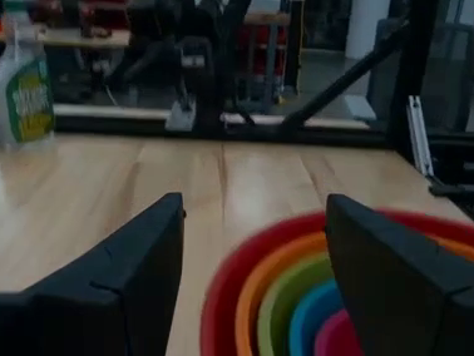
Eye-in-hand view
If the gripper moves 0.2 m in the direction it points, is it still short of the green bowl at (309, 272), or not? (Y/N)
=> N
How far must I translate sideways so my jaws align with the green bowl, in metres?
=> Right 0.047 m
I want to point straight at the green bowl. In my camera view, up or down?
=> Down
